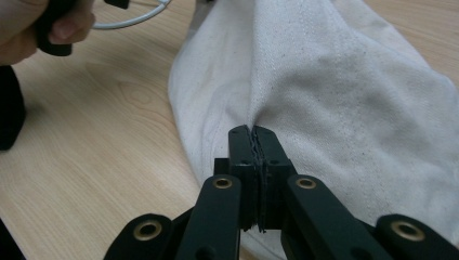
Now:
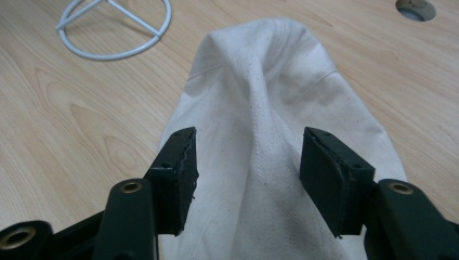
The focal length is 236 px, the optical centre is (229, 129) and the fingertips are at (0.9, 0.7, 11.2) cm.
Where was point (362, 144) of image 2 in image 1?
[370, 38]
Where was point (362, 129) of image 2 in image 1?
[366, 23]
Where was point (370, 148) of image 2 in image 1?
[379, 42]
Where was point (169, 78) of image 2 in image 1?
[176, 33]
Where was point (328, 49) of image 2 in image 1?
out of view
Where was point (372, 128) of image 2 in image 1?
[377, 22]
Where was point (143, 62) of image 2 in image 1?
[151, 25]
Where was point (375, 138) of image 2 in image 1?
[382, 31]
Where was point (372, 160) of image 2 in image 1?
[384, 51]
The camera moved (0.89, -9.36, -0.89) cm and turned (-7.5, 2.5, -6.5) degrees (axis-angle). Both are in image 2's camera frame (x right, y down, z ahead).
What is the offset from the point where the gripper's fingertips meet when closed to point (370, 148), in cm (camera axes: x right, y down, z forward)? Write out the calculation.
In image 1: (379, 42)
Lens distortion: small
With the camera's turn undone = (379, 42) rotated by (7.5, -2.5, 6.5) degrees = (383, 26)
Disparity in y = 26 - 148 = -122 px
Pixels from centre = 26 - 129 = -103 px
Depth = (focal length * move down - pixels from centre * move ahead) / disparity = (236 * (-9.36) - (-103) * (-0.89)) / (-122) = (-2208.96 - 91.67) / (-122) = -2300.63 / (-122) = 18.9 cm
Right of the camera = (x - centre x) * depth / focal length = (370 - 229) * 18.9 / 236 = 11.3 cm
Down from the camera = (y - centre y) * depth / focal length = (148 - 129) * 18.9 / 236 = 1.5 cm
From the fingertips = (right, down, depth) - fingertips = (11.3, 1.5, 18.9) - (0.9, 0.7, 11.2) = (10.4, 0.8, 7.7) cm
If I closed now, would that point be between the fingertips? no
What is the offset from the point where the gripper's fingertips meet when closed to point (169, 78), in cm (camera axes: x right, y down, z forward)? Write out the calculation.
In image 1: (176, 33)
Lens distortion: small
With the camera's turn undone = (176, 33) rotated by (7.5, -2.5, 6.5) degrees = (175, -13)
Disparity in y = -13 - 78 = -91 px
Pixels from centre = -13 - 129 = -142 px
Depth = (focal length * move down - pixels from centre * move ahead) / disparity = (236 * (-9.36) - (-142) * (-0.89)) / (-91) = (-2208.96 - 126.38) / (-91) = -2335.34 / (-91) = 25.7 cm
Right of the camera = (x - centre x) * depth / focal length = (169 - 229) * 25.7 / 236 = -6.5 cm
Down from the camera = (y - centre y) * depth / focal length = (78 - 129) * 25.7 / 236 = -5.6 cm
From the fingertips = (right, down, depth) - fingertips = (-6.5, -5.6, 25.7) - (0.9, 0.7, 11.2) = (-7.4, -6.3, 14.5) cm
If I closed now, would that point be between the fingertips? no
